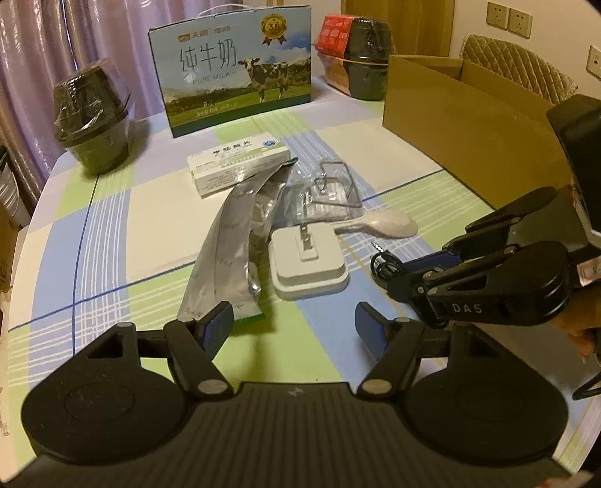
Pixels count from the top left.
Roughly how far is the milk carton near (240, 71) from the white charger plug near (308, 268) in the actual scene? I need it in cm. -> Around 36.5 cm.
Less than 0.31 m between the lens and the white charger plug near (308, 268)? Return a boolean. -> True
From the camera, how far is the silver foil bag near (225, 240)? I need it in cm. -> Its depth is about 20.8 cm.
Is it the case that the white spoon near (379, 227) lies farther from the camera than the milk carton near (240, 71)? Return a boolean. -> False
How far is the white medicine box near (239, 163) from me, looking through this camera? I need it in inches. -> The camera is 12.3 in from the white medicine box near (239, 163).
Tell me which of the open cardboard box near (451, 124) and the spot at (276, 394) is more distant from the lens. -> Farther: the open cardboard box near (451, 124)
